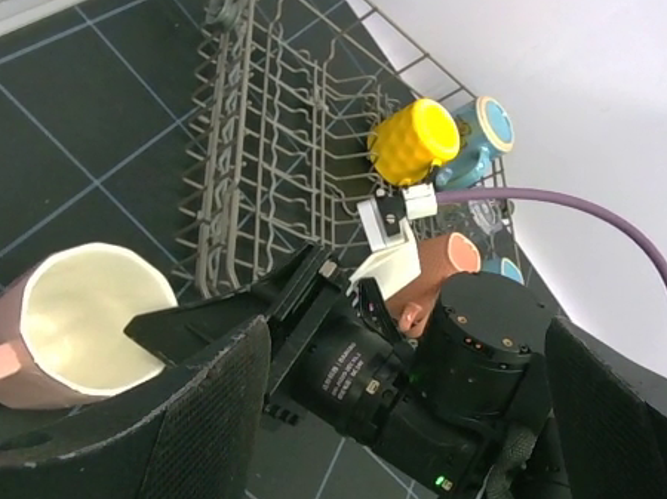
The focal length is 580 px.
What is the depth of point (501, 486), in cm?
27.2
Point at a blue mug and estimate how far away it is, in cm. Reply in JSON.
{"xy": [485, 128], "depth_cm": 75.7}
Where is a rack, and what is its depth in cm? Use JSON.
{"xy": [297, 80], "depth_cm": 66.8}
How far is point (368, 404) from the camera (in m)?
0.30
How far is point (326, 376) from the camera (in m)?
0.30
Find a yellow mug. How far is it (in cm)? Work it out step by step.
Pixel: (415, 139)
Opposite edges: (375, 167), (451, 118)
Span in pixels = √((451 − 375)² + (167 − 118)²) = 90 px
Real span ≈ 11.2 cm
Distance = focal length × real span ÷ span in pixels = 580 × 11.2 ÷ 90 = 72.2 cm
